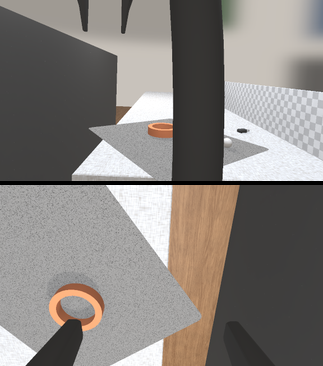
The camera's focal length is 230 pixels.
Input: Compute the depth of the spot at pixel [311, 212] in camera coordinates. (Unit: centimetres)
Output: 52.0
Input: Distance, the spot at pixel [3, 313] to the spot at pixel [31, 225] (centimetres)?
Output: 21.7
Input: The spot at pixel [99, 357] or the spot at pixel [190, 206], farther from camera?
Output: spot at pixel [190, 206]
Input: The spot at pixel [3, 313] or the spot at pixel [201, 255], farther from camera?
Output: spot at pixel [201, 255]
